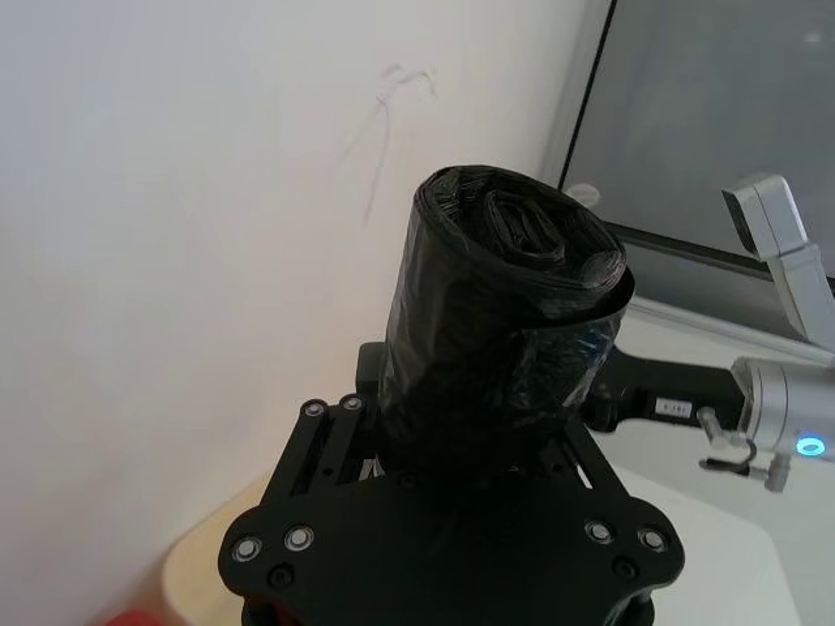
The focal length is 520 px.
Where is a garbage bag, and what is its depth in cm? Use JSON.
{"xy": [517, 286], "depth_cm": 9.3}
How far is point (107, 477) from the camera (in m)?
0.305
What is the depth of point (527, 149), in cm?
106.5
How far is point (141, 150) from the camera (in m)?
0.256
